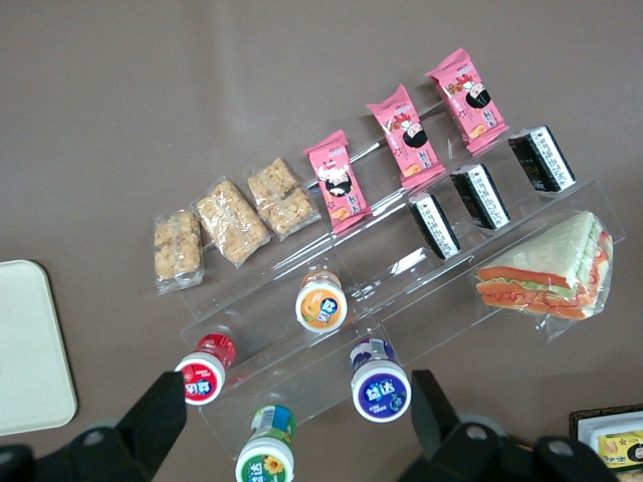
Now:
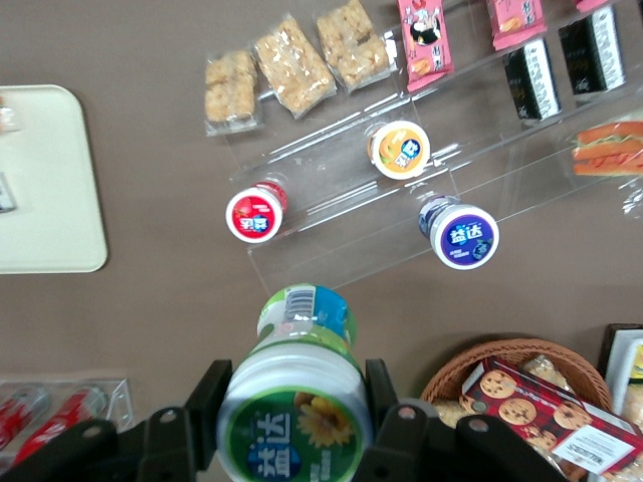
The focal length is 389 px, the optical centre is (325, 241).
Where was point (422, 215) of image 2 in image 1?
[351, 360]
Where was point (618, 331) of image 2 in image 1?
[579, 421]
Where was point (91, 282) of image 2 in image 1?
[63, 435]
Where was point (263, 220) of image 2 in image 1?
[206, 383]
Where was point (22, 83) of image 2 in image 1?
out of view
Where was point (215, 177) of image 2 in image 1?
[173, 321]
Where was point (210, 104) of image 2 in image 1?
[159, 265]
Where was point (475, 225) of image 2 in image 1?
[387, 382]
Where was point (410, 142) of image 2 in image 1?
[327, 300]
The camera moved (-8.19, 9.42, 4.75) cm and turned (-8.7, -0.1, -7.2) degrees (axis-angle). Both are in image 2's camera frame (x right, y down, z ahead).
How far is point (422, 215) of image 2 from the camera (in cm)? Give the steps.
Same point in image 1: (351, 360)
Lens distortion: small
With the camera's turn undone = (351, 360) rotated by (8.7, 0.1, 7.2) degrees = (340, 300)
Disparity in y = 300 − 215 = 85 px
Pixels from centre = 300 − 241 = 59 px
Depth = (focal length × move down − pixels from centre × move ahead) / disparity = (389 × 9.42 − 59 × 4.75) / 85 = (3664.38 − 280.25) / 85 = 3384.13 / 85 = 39.8 cm
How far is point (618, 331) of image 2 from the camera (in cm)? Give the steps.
Same point in image 1: (579, 421)
Lens distortion: small
With the camera's turn undone = (579, 421) rotated by (8.7, 0.1, 7.2) degrees = (545, 382)
Disparity in x = 545 − 618 = -73 px
Pixels from centre = 545 − 325 = 220 px
Depth = (focal length × move right − pixels from centre × move ahead) / disparity = (389 × (-8.19) − 220 × 4.75) / (-73) = (-3185.91 − 1045) / (-73) = -4230.91 / (-73) = 58.0 cm
